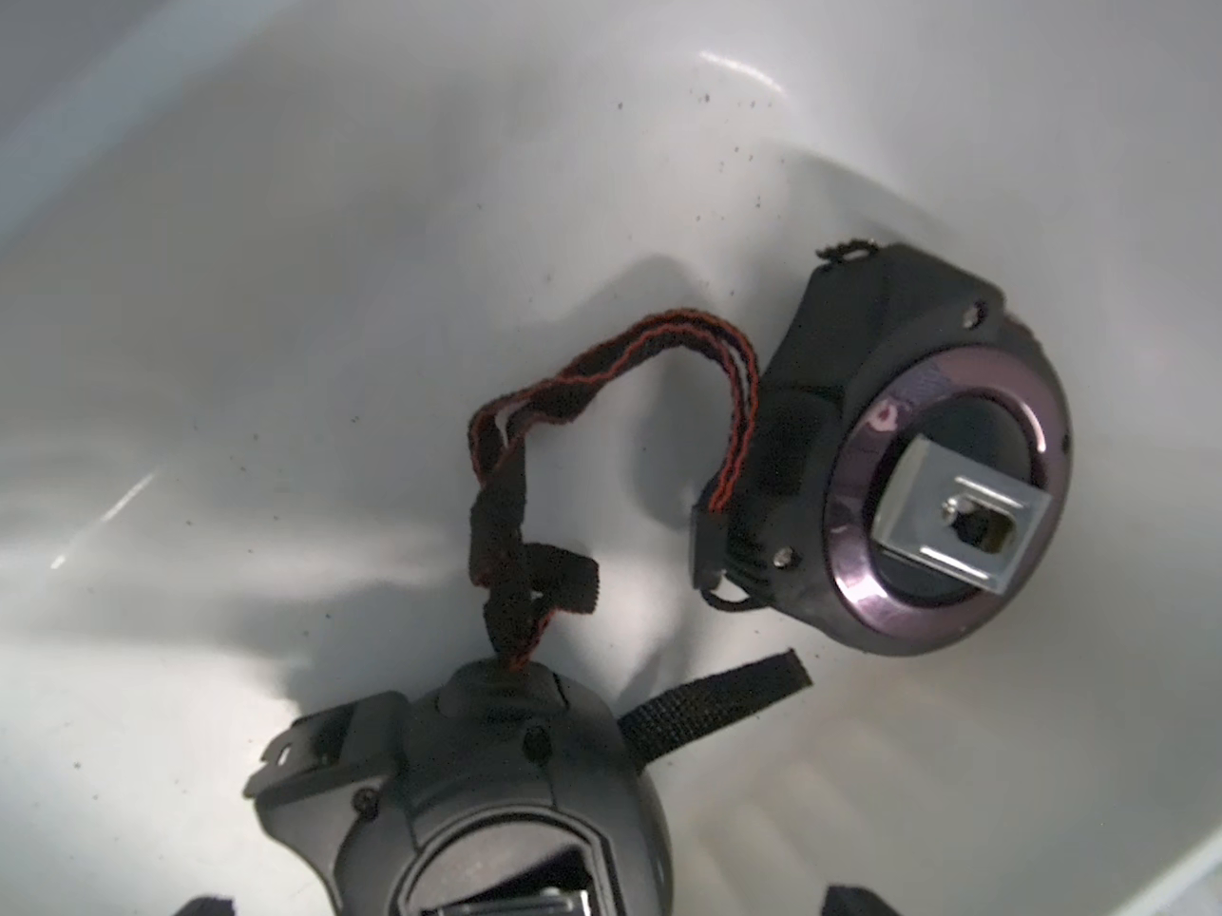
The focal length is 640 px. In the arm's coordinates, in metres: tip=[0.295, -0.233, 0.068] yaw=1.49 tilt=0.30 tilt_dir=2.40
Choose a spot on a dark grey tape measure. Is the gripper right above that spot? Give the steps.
Dark grey tape measure: at (504, 866)
Where the gripper would land: (512, 841)
Gap right in the picture ≈ -0.002 m
Gap up in the picture ≈ -0.004 m
Picture right, in the arm's axes = (cos(yaw), sin(yaw)) = (cos(1.49), sin(1.49)) = (0.081, 0.997)
Picture up, in the arm's axes = (-sin(yaw), cos(yaw)) = (-0.997, 0.081)
Move = gap right × picture right + gap up × picture up = -0.002 × (0.081, 0.997) + (-0.004) × (-0.997, 0.081) = (0.004, -0.002) m
Target = tip + move = (0.295, -0.233) + (0.004, -0.002) = (0.299, -0.235) m
Distance to move = √(0.004² + (-0.002)²) = 0.004 m
Lined up (within 0.02 m)? 0.004 < 0.02, so yes
